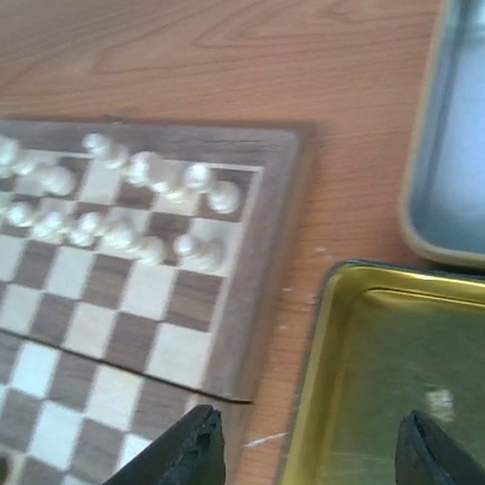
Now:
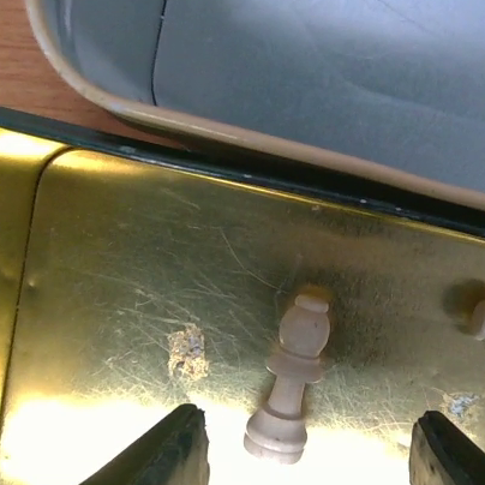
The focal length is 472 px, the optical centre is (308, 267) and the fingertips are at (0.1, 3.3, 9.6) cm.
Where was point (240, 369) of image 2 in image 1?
[476, 415]
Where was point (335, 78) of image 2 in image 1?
out of view
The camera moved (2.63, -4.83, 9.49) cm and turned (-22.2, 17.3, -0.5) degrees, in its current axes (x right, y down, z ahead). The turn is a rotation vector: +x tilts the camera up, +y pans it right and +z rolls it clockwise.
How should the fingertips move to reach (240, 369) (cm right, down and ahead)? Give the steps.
Same point in image 1: (476, 415)
Lens distortion: small
Corrected for the turn = (476, 415) rotated by (22.2, -17.3, 0.5) degrees = (321, 224)
Shift in y = 224 - 369 = -145 px
Pixels from centre = 224 - 267 = -43 px
Depth = (focal length * move down - pixels from centre * move ahead) / shift = (472 * (-4.83) - (-43) * 9.49) / (-145) = (-2279.76 - (-408.07)) / (-145) = -1871.69 / (-145) = 12.9 cm
Right of the camera = (x - centre x) * depth / focal length = (240 - 308) * 12.9 / 472 = -1.9 cm
Down from the camera = (y - centre y) * depth / focal length = (369 - 267) * 12.9 / 472 = 2.8 cm
From the fingertips = (right, down, depth) - fingertips = (-1.9, 2.8, 12.9) - (0.1, 3.3, 9.6) = (-2.0, -0.5, 3.3) cm
Between the fingers? no
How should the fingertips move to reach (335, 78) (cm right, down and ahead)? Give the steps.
Same point in image 1: out of view, so can't triangulate
Estimated depth: about 12.3 cm
Right of the camera = (x - centre x) * depth / focal length = (335 - 308) * 12.3 / 472 = 0.7 cm
Down from the camera = (y - centre y) * depth / focal length = (78 - 267) * 12.3 / 472 = -4.9 cm
From the fingertips = (right, down, depth) - fingertips = (0.7, -4.9, 12.3) - (0.1, 3.3, 9.6) = (0.6, -8.2, 2.7) cm
Between the fingers? no
